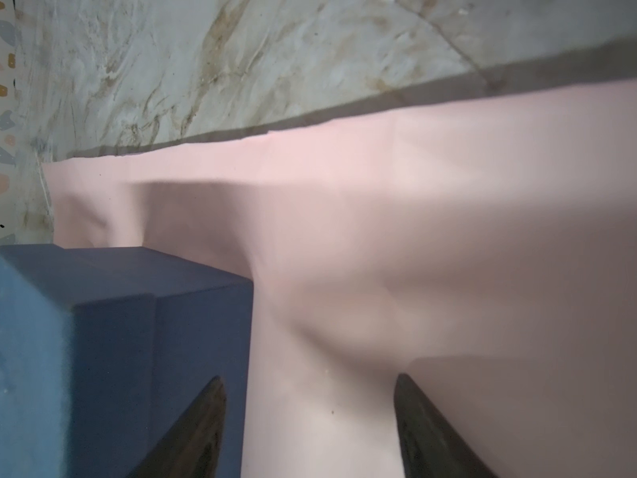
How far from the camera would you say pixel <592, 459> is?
approximately 7.1cm
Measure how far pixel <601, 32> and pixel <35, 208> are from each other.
approximately 60.2cm
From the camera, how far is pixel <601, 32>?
approximately 7.0cm
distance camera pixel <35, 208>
approximately 39.6cm
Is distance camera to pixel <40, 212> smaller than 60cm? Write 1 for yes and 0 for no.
1
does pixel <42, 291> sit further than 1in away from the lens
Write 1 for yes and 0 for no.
1
